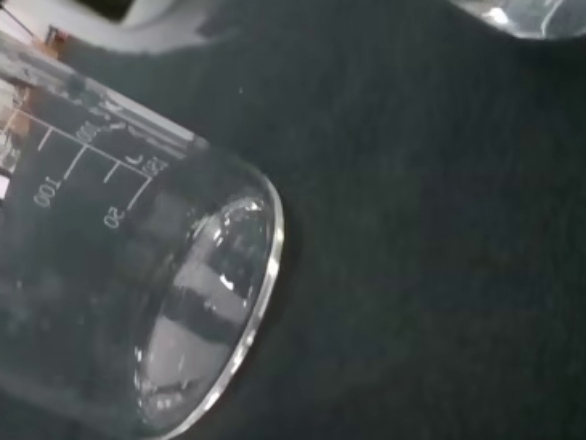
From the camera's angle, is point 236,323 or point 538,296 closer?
point 538,296

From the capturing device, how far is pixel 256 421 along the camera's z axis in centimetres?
17.2

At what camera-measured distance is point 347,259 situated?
17.1 centimetres

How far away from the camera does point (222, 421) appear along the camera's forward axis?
7.20 inches

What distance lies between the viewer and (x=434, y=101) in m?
0.171

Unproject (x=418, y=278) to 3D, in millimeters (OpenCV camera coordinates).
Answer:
(19, 9, 150)

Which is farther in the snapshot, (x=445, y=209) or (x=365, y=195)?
(x=365, y=195)

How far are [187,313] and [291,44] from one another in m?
0.087

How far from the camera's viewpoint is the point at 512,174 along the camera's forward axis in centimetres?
14.2

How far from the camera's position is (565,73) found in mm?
143

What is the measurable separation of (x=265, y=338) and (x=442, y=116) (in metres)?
0.052

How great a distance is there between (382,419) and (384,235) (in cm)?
3.5

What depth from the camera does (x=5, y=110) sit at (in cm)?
17.2

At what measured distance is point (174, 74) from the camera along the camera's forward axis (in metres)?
0.331

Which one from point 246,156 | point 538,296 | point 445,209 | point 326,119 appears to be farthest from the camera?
point 246,156

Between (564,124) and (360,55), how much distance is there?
7.5 cm

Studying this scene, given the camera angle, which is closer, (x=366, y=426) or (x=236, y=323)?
(x=366, y=426)

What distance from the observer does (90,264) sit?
180 millimetres

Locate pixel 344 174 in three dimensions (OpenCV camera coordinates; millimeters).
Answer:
(10, -9, 187)

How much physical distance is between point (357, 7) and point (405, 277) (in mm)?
87

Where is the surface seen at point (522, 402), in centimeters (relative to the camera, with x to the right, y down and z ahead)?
(2.7, 2.2, 11.9)

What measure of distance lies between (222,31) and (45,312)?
14.8 cm

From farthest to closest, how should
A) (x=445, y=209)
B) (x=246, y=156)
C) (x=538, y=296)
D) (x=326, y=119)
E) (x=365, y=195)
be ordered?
(x=246, y=156)
(x=326, y=119)
(x=365, y=195)
(x=445, y=209)
(x=538, y=296)
